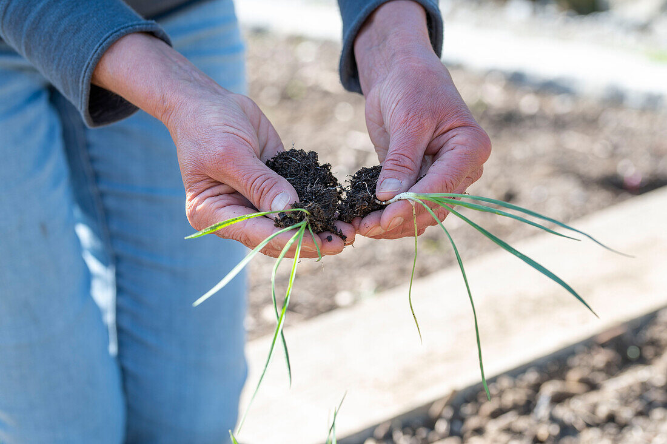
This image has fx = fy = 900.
In the real world, how wide is the clump of dark soil located at (324, 191) (cm)?
4.2
The green grass-like leaf located at (524, 211) length (cm)?
12.6
Sanity check: how long is the clump of dark soil located at (324, 191) really (cm)?
7.9
